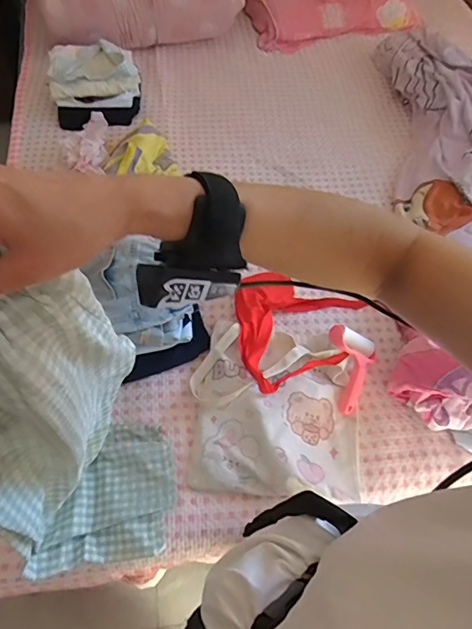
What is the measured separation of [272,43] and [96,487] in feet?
5.231

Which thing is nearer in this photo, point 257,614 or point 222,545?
point 257,614

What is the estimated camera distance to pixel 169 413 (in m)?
0.938

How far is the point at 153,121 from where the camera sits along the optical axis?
4.670ft

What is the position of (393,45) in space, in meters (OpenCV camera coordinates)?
(0.541, -0.925, 1.564)

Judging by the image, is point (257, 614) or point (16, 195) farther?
point (257, 614)

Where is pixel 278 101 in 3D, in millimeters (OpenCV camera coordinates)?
(141, -707, 1516)

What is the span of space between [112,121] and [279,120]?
52.7cm

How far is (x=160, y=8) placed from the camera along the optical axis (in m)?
1.512

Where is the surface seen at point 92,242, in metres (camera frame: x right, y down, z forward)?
(-0.080, -0.040, 0.257)

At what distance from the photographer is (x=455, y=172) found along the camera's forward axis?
1.242m

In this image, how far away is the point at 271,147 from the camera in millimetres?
1403

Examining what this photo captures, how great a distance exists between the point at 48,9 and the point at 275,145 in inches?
32.49

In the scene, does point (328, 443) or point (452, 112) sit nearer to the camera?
point (328, 443)

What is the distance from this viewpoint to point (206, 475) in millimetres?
878

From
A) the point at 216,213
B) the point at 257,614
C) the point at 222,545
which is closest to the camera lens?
the point at 216,213

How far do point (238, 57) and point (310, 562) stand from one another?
1.693 metres

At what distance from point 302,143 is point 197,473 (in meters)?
1.032

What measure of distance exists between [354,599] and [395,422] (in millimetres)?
755

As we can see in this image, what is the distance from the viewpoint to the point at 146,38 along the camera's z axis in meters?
1.572

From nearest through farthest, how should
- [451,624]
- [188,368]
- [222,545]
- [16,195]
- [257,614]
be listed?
[451,624] → [16,195] → [257,614] → [222,545] → [188,368]

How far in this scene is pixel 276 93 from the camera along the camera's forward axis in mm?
1542

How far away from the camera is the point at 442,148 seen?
4.354ft
